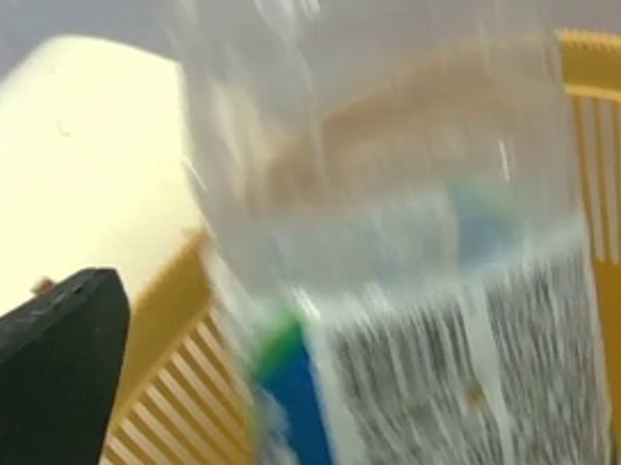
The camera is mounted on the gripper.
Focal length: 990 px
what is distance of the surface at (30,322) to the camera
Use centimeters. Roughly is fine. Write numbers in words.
Twelve centimetres.

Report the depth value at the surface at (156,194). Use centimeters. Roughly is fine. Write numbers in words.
Thirty-eight centimetres.

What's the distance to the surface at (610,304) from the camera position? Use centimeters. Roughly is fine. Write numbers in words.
Thirty-six centimetres.

